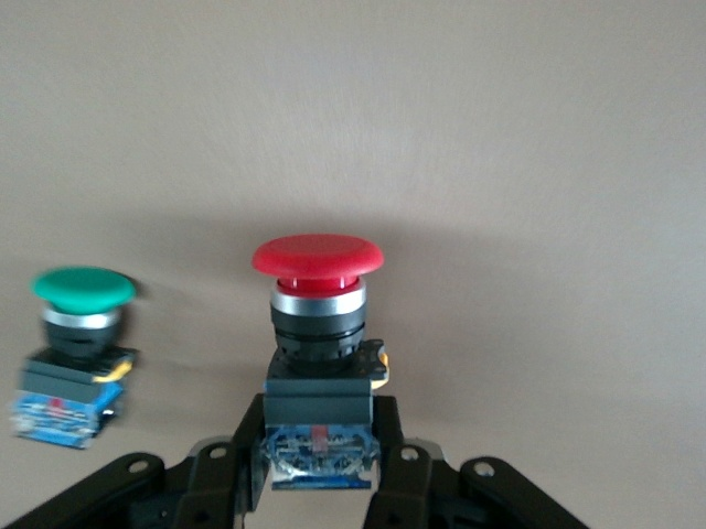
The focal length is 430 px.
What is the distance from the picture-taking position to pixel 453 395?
0.221m

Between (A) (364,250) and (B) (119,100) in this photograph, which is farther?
(B) (119,100)

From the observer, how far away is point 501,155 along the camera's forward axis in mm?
201

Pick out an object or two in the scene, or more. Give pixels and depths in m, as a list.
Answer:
- red button (318, 330): 0.121 m
- green button (76, 353): 0.183 m

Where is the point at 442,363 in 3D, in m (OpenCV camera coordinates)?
(0.044, 0.050, 0.218)

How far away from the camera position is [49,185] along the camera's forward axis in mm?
200

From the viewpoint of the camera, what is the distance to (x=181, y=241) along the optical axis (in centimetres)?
20.5

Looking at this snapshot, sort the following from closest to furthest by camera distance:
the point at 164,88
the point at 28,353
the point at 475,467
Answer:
the point at 475,467
the point at 164,88
the point at 28,353

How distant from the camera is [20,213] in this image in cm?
20.2

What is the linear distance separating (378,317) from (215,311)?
0.266 feet

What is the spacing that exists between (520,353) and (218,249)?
0.523 ft

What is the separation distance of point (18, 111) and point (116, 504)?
0.616 feet

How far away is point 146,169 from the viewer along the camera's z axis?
199 millimetres

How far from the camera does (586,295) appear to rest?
0.699 feet

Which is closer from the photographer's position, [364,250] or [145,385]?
[364,250]

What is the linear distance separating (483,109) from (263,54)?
10.4cm

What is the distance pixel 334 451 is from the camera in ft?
0.424

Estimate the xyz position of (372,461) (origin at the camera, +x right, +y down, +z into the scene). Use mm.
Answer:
(5, 60, 131)
